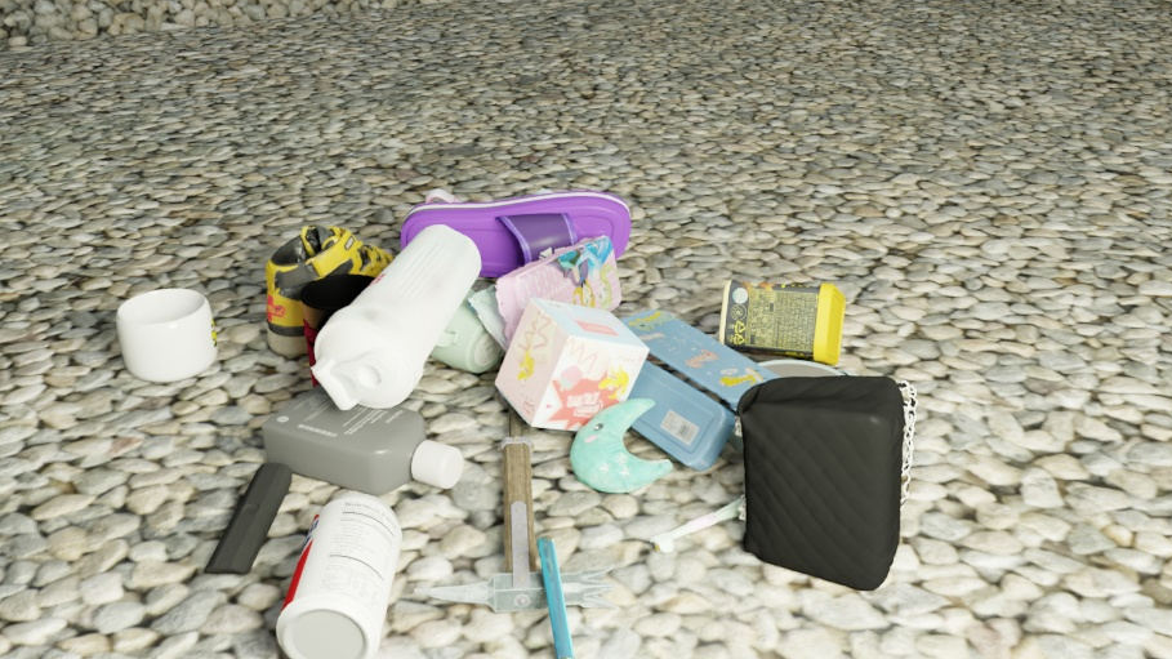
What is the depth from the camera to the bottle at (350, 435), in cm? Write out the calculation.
Edges: (264, 423), (463, 468)
Actual span parallel to the image plane: about 18.0 cm
Apparent span = sqrt((463 - 264)^2 + (468 - 423)^2) = 204 px
Focal length: about 1180 px
Depth = focal length * actual span / apparent span = 1180 * 18.0 / 204 = 104.1 cm
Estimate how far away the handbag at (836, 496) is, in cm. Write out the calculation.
Edges: (847, 375), (849, 587)
Actual span parallel to the image plane: about 16.2 cm
Apparent span = sqrt((849 - 847)^2 + (587 - 375)^2) = 212 px
Depth = focal length * actual span / apparent span = 1180 * 16.2 / 212 = 90.2 cm
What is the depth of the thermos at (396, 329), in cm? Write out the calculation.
Edges: (329, 395), (477, 247)
Actual span parallel to the image plane: about 19.2 cm
Apparent span = sqrt((477 - 329)^2 + (395 - 247)^2) = 209 px
Depth = focal length * actual span / apparent span = 1180 * 19.2 / 209 = 108.4 cm
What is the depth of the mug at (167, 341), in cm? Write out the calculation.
Edges: (117, 332), (216, 332)
Actual span parallel to the image plane: about 10.2 cm
Apparent span = 216 - 117 = 99 px
Depth = focal length * actual span / apparent span = 1180 * 10.2 / 99 = 121.6 cm
